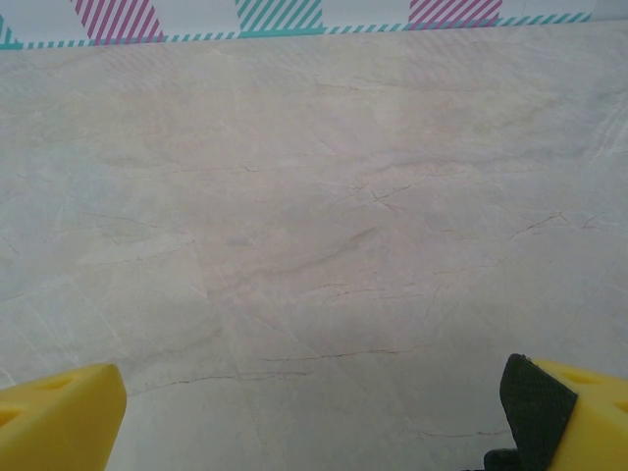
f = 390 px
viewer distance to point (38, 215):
0.240m
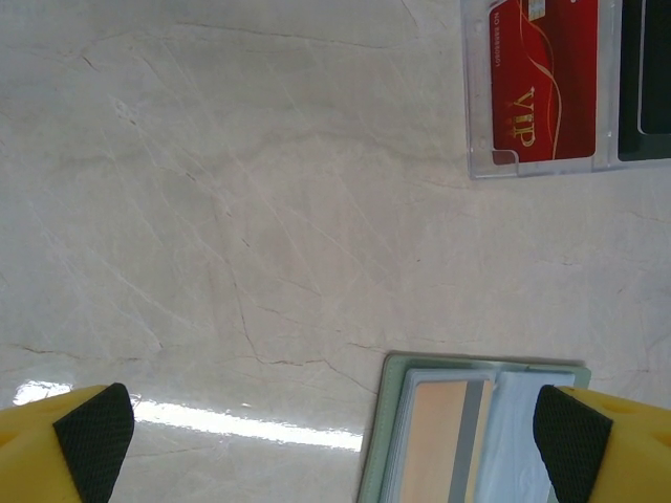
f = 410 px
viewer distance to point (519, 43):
0.210m
